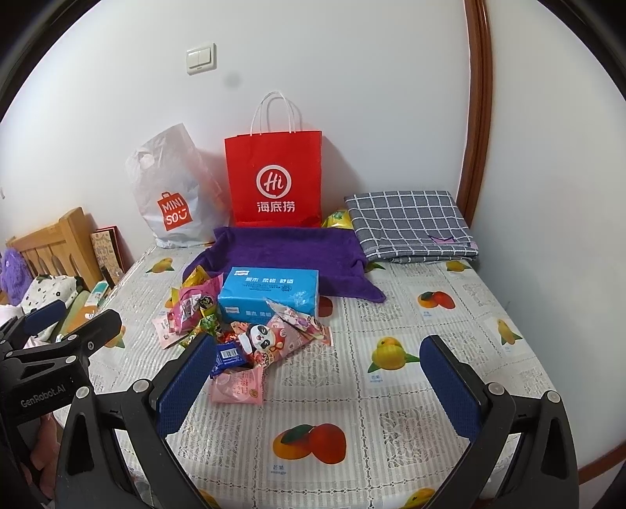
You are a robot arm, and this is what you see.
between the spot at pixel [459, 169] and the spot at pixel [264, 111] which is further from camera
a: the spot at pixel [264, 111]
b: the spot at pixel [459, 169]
b
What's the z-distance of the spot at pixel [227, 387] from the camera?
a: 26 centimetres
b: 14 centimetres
a
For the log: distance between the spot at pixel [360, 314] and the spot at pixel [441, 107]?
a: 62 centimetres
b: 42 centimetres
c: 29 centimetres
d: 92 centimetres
a
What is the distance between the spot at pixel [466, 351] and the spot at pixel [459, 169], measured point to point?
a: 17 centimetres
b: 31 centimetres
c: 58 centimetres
c
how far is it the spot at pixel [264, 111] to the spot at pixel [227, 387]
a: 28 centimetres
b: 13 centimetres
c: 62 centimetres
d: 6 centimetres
c
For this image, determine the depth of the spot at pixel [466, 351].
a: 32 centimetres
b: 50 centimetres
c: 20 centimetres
a
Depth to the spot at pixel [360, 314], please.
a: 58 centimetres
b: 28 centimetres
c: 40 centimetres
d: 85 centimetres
c
